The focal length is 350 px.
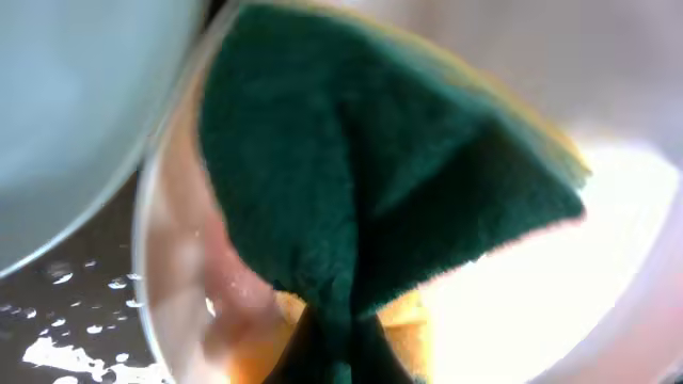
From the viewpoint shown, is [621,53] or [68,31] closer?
[68,31]

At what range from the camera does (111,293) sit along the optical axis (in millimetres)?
95

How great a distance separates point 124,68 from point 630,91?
0.135 meters

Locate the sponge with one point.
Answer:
(363, 182)

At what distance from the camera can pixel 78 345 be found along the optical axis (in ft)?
0.330

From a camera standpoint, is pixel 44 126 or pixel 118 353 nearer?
pixel 44 126

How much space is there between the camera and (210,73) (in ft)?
0.259

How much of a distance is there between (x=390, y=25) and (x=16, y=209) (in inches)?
4.02

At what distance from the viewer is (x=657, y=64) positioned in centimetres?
10.0

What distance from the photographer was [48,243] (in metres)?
0.089

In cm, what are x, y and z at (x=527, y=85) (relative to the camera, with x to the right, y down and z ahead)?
(5.2, -3.0, 9.6)

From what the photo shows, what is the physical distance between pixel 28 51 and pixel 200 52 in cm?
3.5

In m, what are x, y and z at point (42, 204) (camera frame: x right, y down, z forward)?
(-0.074, 0.003, 0.085)

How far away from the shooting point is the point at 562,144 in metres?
0.105

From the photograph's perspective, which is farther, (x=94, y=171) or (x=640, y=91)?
(x=640, y=91)

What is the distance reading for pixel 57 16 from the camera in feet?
0.238

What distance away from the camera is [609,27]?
0.307 feet

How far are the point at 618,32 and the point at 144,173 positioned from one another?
0.427 feet
